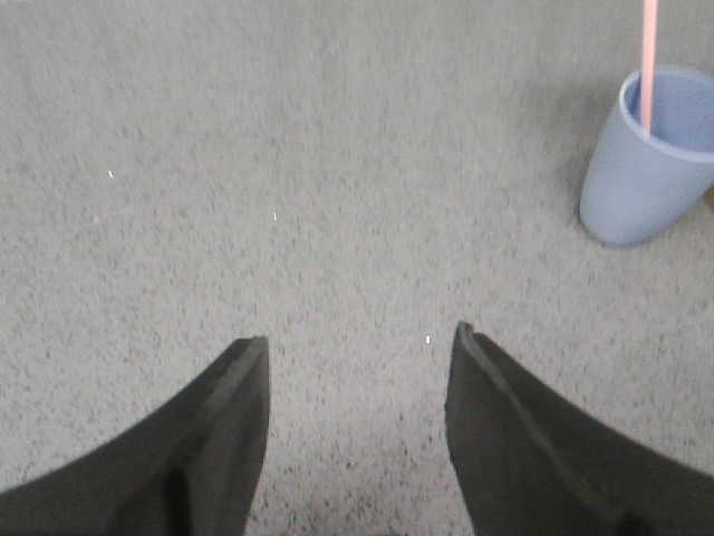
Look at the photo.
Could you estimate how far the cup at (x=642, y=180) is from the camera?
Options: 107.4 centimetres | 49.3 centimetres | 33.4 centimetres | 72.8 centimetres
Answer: 33.4 centimetres
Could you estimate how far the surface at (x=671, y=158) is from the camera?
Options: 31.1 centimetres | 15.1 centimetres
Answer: 31.1 centimetres
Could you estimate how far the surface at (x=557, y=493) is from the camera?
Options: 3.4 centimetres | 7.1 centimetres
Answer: 7.1 centimetres
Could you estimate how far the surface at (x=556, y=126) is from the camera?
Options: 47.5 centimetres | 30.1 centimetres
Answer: 47.5 centimetres
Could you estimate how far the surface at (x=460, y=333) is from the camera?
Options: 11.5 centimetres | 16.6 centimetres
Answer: 11.5 centimetres
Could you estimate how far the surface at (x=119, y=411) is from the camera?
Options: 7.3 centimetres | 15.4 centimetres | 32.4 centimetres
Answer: 32.4 centimetres
